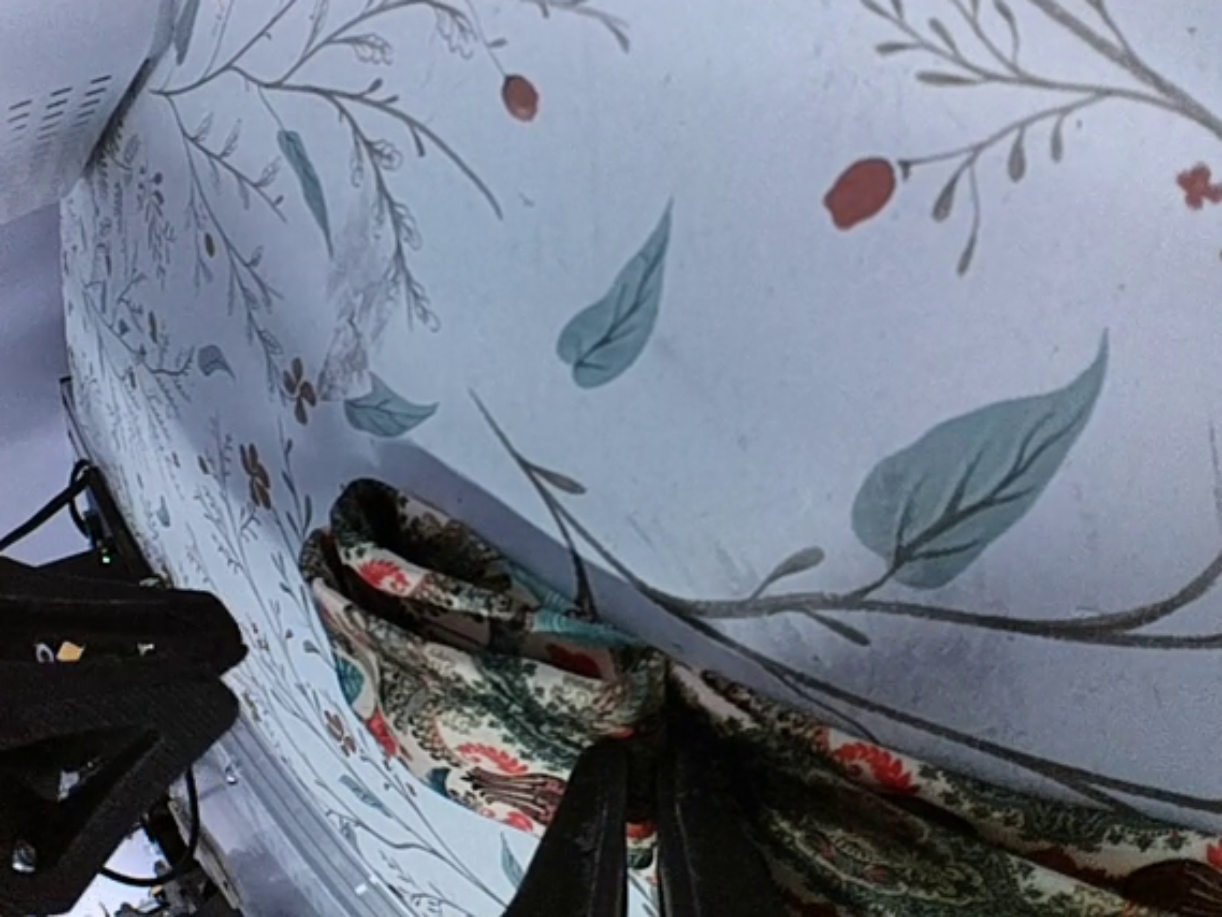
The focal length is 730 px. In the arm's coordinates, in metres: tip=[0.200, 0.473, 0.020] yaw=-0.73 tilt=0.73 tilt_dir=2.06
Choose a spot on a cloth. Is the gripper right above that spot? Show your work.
Cloth: pixel (473, 671)
Where the gripper would land: (643, 771)
Gap right in the image: about -0.020 m
Gap up in the image: about 0.015 m
Image right, in the arm's axes = (cos(yaw), sin(yaw)) = (cos(-0.73), sin(-0.73)) = (0.745, -0.667)
Image up, in the arm's axes = (-sin(yaw), cos(yaw)) = (0.667, 0.745)
Move = gap right * image right + gap up * image up = -0.020 * (0.745, -0.667) + 0.015 * (0.667, 0.745) = (-0.005, 0.025) m
Goal = tip + move = (0.200, 0.473) + (-0.005, 0.025) = (0.195, 0.498) m
Distance to move = sqrt((-0.005)^2 + 0.025^2) = 0.025 m
Lined up (within 0.02 m)? 0.025 >= 0.02, so no
